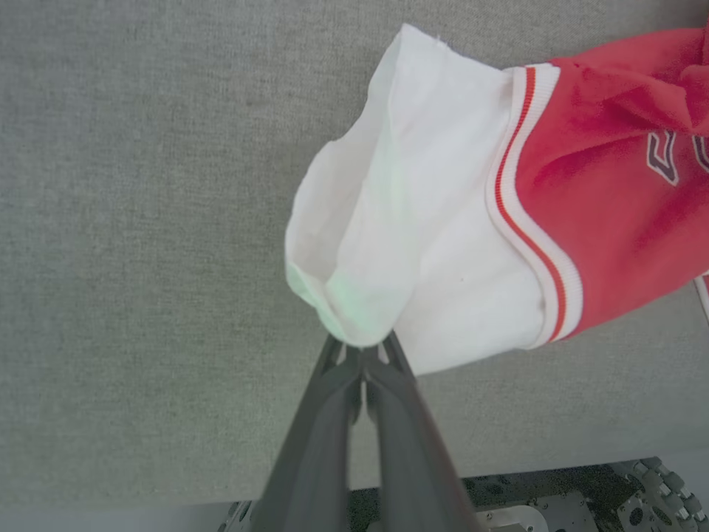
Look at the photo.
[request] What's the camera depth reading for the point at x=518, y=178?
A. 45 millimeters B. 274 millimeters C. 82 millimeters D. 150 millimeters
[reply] D
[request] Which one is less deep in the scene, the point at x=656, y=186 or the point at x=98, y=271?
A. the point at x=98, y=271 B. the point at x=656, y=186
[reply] A
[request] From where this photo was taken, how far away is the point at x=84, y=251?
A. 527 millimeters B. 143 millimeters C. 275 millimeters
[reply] B
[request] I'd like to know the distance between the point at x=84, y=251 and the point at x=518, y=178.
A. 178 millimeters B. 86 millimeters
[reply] A
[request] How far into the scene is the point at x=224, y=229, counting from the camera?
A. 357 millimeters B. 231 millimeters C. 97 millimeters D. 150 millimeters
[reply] D
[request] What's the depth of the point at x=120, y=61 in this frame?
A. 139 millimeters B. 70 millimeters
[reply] A
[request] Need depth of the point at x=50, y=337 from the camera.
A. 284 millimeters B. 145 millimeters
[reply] B
